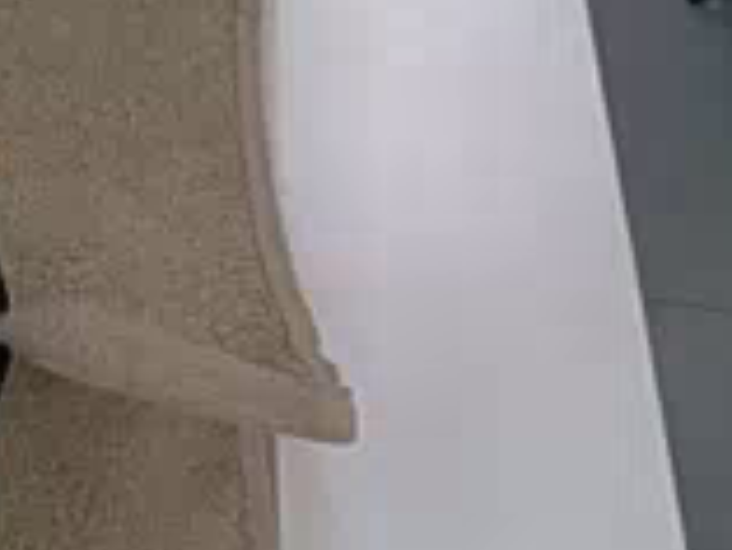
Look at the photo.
<question>farther from camera: the spot at [463, 151] or the spot at [375, 370]?</question>
<answer>spot at [463, 151]</answer>
<question>Estimate the distance between the camera and the spot at [683, 337]. Give it in inches.</question>
<answer>64.7</answer>
<question>More than 50 in between the camera and the spot at [655, 95]? Return a boolean.</question>
<answer>true</answer>
<question>How far is the spot at [370, 11] located from the spot at [515, 487] in inches?</question>
<answer>7.8</answer>
<question>What distance is there between the spot at [435, 109] and the spot at [655, 95] in inches?</question>
<answer>59.8</answer>
<question>How far does the spot at [435, 109] lie from the point of view of this shot in inches?</question>
<answer>16.3</answer>
